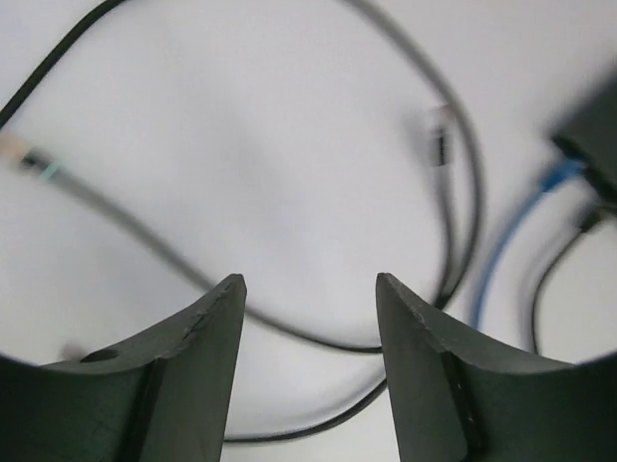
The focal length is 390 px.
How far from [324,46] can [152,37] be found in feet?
0.43

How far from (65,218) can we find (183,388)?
0.27 m

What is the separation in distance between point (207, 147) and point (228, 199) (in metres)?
0.04

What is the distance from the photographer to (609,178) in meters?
0.29

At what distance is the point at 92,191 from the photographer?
0.29 metres

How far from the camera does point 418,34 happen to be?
0.30 m

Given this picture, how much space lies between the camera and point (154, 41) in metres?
0.30

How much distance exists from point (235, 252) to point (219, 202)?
1.56 inches

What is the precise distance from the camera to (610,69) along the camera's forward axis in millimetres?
313

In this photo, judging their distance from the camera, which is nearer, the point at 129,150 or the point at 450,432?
the point at 450,432

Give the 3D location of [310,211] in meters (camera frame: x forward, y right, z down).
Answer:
(0.299, 0.002, -0.015)

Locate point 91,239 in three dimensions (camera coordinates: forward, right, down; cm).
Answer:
(29.2, -16.2, 0.6)

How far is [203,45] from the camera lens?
0.976 feet

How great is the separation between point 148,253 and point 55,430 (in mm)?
263

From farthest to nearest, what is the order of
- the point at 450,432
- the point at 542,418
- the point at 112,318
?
the point at 112,318 → the point at 450,432 → the point at 542,418

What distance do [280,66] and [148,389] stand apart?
0.925ft

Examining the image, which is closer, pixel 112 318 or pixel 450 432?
pixel 450 432

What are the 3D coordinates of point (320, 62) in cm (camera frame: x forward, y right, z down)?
(30.1, 0.9, -13.1)

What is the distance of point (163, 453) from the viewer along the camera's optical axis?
74 millimetres

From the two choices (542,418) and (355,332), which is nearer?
(542,418)

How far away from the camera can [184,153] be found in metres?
0.29

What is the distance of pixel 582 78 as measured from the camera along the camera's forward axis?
0.31 metres

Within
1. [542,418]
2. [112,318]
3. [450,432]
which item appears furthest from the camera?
[112,318]
